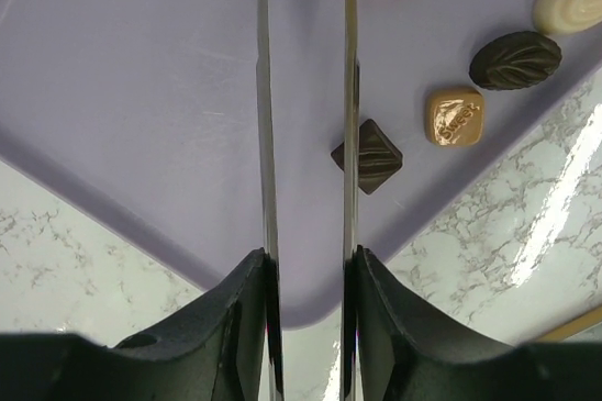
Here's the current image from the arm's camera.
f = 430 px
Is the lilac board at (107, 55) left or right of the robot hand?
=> left
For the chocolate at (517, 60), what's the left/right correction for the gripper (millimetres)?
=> 88 millimetres to the right
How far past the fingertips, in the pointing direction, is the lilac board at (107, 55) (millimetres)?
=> 96 millimetres
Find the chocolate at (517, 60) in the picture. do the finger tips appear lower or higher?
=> lower
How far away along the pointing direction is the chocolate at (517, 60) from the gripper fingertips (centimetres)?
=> 8.3 centimetres
